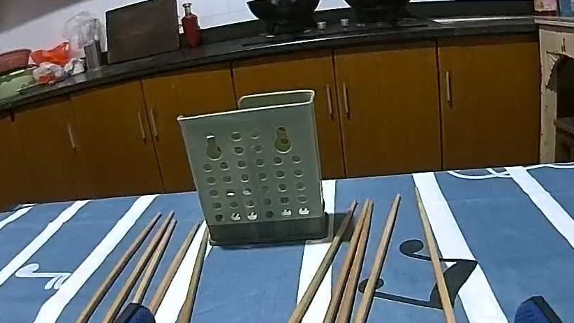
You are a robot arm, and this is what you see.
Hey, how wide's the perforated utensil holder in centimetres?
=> 13.0
